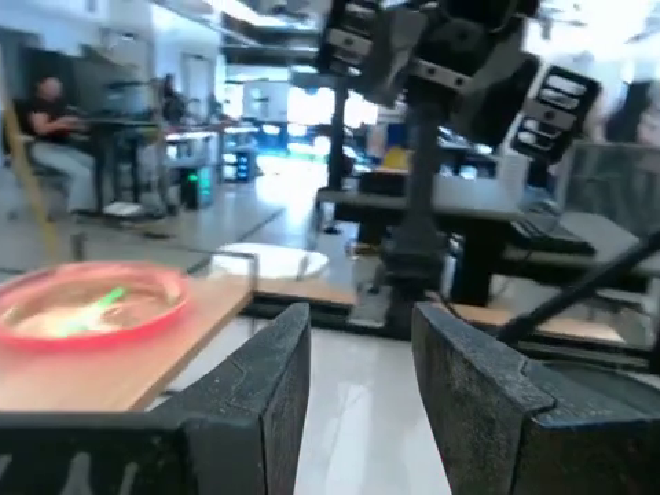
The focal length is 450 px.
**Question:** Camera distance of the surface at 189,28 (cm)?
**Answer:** Close to 463.9 cm.

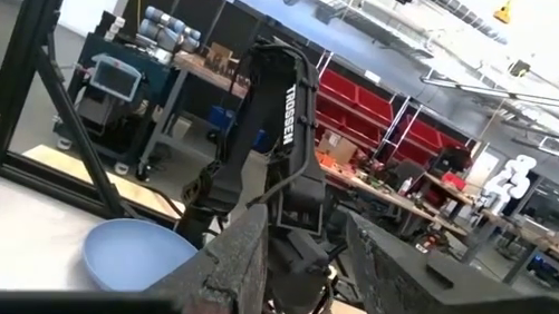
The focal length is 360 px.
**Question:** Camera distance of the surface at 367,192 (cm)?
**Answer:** Close to 308.8 cm.

